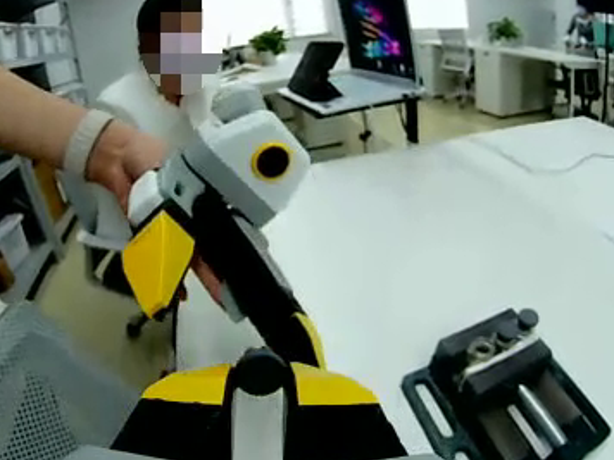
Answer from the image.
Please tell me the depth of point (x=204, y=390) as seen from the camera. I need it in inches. 3.3 inches
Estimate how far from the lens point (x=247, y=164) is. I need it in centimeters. 22.6 centimeters
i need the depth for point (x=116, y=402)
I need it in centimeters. 23.1 centimeters
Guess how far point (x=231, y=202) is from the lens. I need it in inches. 9.4 inches
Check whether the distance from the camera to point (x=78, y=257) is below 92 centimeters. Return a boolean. False
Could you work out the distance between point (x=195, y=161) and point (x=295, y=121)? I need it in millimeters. 3353 millimeters
